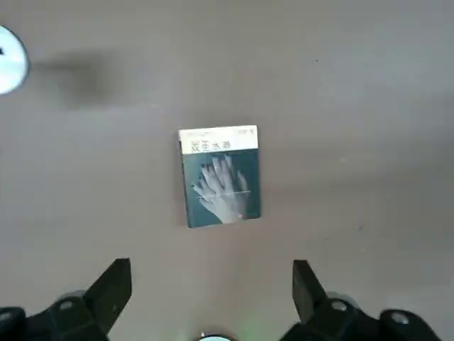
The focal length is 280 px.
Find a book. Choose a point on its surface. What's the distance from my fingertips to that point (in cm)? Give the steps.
Where the fingertips would meet: pixel (213, 263), depth ≈ 15.6 cm
Book: pixel (220, 155), depth ≈ 58.9 cm
Ahead = object depth - fingertip depth = 58.9 - 15.6 = 43.3 cm
Right of the fingertips ≈ -0.9 cm
Down from the fingertips ≈ -9.0 cm
Total distance = √(ahead² + right² + down²) = √(43.3² + (-0.9)² + (-9.0)²) = 44.2 cm
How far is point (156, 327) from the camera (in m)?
0.688
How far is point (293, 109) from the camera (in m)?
0.597
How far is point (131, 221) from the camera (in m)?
0.634
